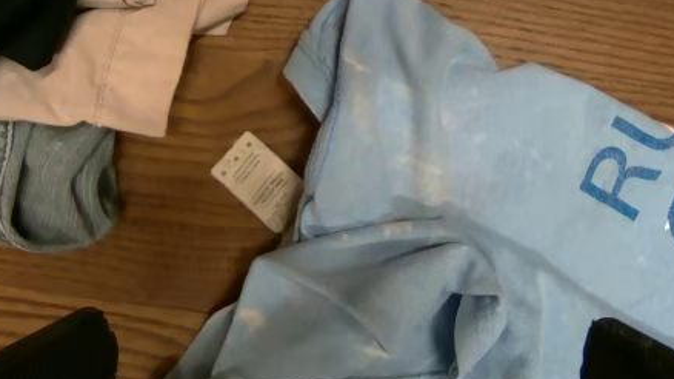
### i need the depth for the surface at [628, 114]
23.2 cm.

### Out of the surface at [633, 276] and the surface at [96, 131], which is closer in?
The surface at [96, 131].

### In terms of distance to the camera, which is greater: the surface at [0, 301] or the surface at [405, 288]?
The surface at [0, 301].

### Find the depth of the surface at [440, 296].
20.6 cm.

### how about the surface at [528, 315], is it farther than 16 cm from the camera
Yes.

